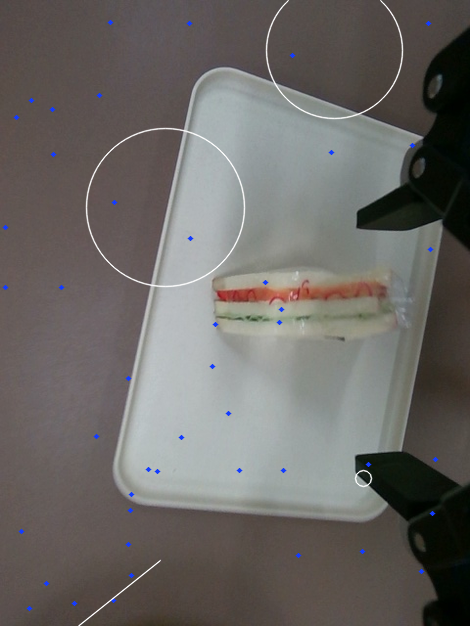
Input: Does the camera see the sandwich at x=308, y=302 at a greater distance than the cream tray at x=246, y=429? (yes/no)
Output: no
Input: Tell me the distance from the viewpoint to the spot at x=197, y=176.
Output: I'd say 12.9 inches.
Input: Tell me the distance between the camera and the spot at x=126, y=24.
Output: I'd say 12.3 inches.
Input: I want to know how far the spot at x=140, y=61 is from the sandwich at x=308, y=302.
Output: Just about 9.7 inches.
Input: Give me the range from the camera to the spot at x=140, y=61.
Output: It's 12.4 inches away.
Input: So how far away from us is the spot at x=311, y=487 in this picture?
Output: I'd estimate 14.1 inches.
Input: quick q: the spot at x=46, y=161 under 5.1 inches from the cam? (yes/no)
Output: no
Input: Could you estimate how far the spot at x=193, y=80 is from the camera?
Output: Somewhere near 12.8 inches.
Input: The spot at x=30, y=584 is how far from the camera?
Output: About 12.0 inches from the camera.
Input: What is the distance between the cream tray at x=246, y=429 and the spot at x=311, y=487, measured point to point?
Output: I'd say 3.5 inches.
